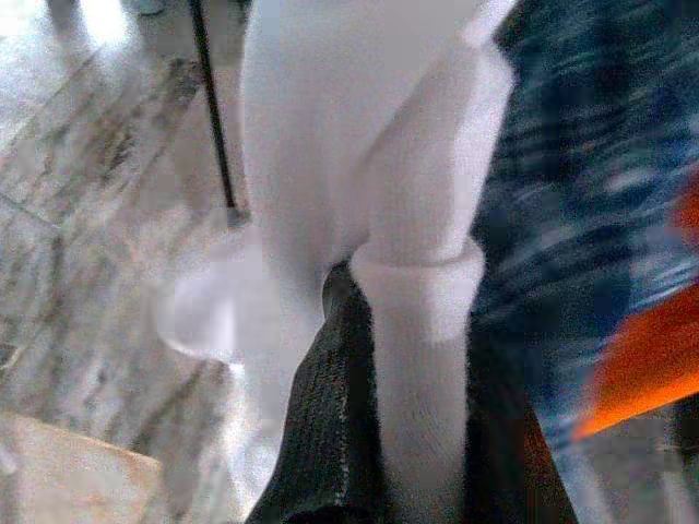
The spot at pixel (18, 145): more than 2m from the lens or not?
No.
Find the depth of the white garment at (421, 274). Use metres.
0.057m.
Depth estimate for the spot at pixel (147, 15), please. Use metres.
1.100m.
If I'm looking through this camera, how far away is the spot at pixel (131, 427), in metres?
0.673m.
